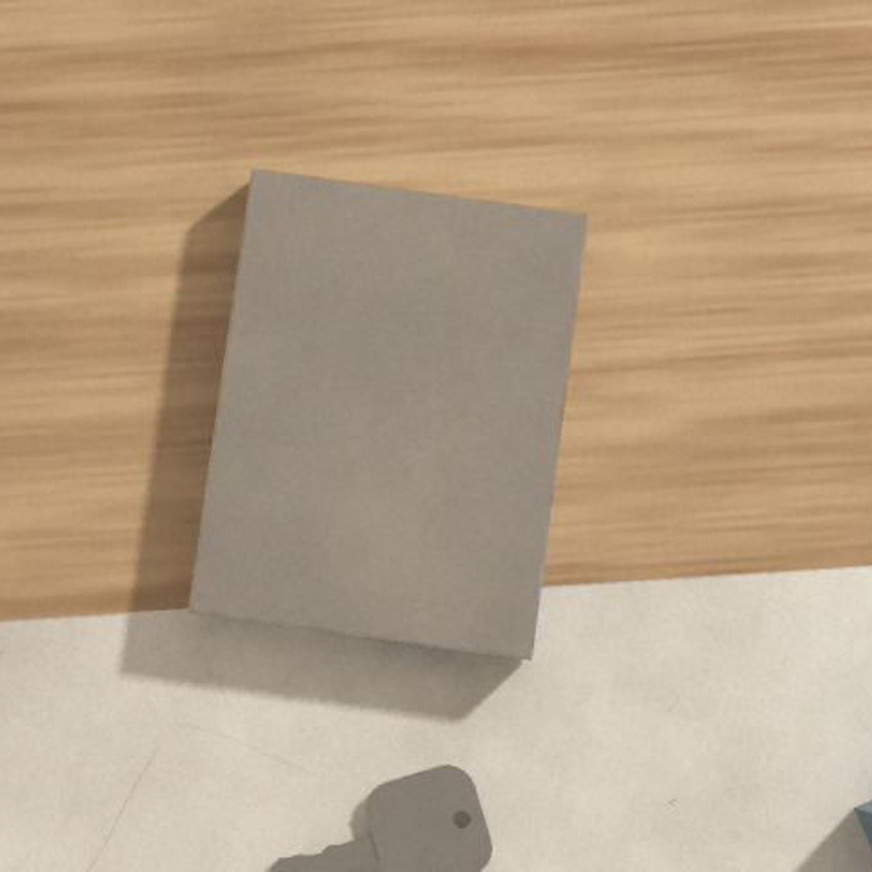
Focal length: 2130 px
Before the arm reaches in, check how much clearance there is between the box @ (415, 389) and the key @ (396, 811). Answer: 3 cm
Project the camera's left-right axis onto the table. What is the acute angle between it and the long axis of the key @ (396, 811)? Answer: 17°
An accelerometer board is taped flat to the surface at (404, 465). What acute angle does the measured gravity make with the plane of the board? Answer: 90°
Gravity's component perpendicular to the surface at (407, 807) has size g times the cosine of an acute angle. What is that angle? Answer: 0°
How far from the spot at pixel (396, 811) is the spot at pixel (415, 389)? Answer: 10 cm
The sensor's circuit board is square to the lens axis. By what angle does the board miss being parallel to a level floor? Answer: 6°
